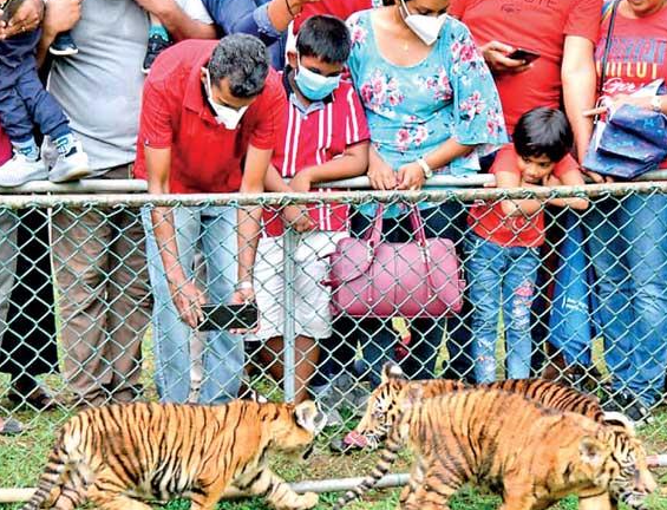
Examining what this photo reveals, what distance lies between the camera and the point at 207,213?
195 inches

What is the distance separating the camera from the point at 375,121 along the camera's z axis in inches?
208

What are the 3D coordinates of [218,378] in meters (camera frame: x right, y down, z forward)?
(-0.44, 0.47, 5.04)

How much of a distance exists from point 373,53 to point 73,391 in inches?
71.1

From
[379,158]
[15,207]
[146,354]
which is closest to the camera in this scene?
[15,207]

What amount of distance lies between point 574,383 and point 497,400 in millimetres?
1093

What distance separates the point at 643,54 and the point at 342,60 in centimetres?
128

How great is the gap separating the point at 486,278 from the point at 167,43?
160 cm

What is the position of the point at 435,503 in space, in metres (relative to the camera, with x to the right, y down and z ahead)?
(0.34, 0.83, 4.44)

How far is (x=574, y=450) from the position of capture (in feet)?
13.9

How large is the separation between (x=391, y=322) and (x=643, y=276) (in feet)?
3.49

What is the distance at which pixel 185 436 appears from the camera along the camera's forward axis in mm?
4448

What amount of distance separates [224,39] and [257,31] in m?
0.68

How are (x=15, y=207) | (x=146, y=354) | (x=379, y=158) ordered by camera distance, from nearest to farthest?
(x=15, y=207), (x=379, y=158), (x=146, y=354)

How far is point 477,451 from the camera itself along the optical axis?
174 inches

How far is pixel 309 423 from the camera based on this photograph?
451 cm

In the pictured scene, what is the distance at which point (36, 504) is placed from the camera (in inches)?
169

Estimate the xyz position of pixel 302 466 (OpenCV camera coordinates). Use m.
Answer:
(-0.11, 0.79, 4.95)

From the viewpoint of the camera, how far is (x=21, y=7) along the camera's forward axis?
495 cm

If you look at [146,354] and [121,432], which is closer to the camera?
[121,432]

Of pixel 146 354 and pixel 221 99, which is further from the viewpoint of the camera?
pixel 146 354

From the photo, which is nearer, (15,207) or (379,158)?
(15,207)

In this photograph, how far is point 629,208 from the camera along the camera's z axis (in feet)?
17.4
